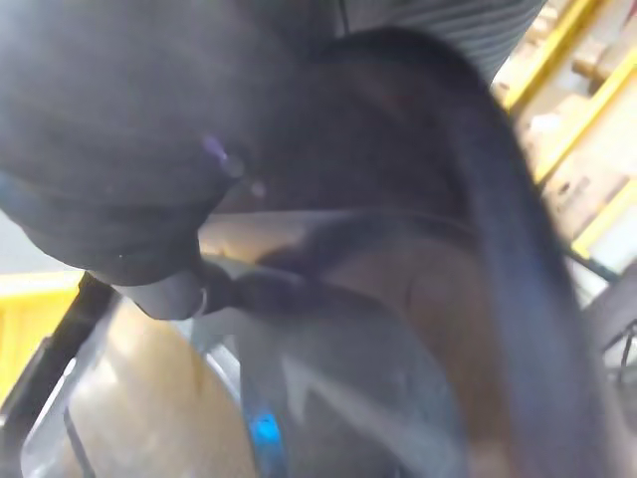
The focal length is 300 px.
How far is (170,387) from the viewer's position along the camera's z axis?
0.391 ft

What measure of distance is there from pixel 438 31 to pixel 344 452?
0.159m

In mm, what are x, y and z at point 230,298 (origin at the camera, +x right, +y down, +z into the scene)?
(-29, 17, 109)

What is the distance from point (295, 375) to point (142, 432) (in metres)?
0.067

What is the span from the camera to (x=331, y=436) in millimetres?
81

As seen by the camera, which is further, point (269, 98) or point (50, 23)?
point (269, 98)

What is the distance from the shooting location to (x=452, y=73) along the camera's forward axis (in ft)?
0.395

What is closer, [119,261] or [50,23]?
[50,23]

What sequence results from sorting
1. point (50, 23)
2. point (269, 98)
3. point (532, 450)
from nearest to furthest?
point (50, 23), point (269, 98), point (532, 450)

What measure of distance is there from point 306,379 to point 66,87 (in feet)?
0.277

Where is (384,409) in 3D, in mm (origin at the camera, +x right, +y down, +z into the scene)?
(19, 42, 79)

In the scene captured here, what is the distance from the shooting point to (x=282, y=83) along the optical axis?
6.6cm

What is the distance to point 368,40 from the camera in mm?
114

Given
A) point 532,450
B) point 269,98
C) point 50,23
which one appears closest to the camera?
point 50,23

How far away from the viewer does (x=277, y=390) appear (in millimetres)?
94

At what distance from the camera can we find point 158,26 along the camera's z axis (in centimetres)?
3.5

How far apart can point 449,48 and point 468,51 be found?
1.2cm

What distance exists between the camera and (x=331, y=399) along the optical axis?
84 millimetres

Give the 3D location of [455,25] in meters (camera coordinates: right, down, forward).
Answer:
(0.060, -0.094, 0.125)

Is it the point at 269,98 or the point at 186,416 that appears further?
the point at 186,416

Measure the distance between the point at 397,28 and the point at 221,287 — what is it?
0.413ft

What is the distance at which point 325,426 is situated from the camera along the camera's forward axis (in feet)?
0.269

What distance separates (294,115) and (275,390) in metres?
0.087
